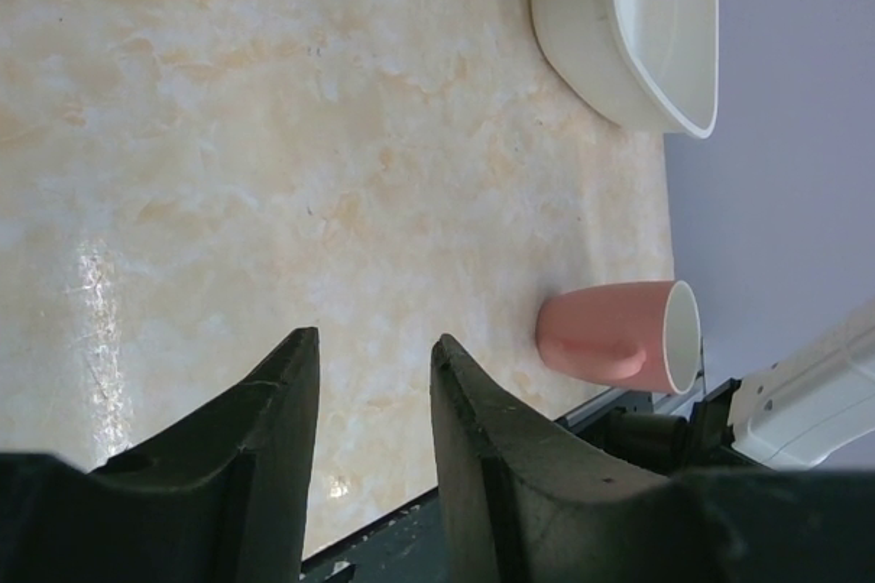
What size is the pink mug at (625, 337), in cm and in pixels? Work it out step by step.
Actual size ≈ 12.3 cm
Edge pixels: (537, 337), (700, 337)
Apparent size = 700 − 537 = 163 px
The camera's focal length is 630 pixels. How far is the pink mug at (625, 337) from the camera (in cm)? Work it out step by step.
Distance from the camera = focal length × actual size ÷ apparent size = 630 × 12.3 ÷ 163 = 47.5 cm
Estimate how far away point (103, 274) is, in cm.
24.8
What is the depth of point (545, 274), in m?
0.52
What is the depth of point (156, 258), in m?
0.27
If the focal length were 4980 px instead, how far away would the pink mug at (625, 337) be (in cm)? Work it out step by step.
Distance from the camera = focal length × actual size ÷ apparent size = 4980 × 12.3 ÷ 163 = 375.8 cm
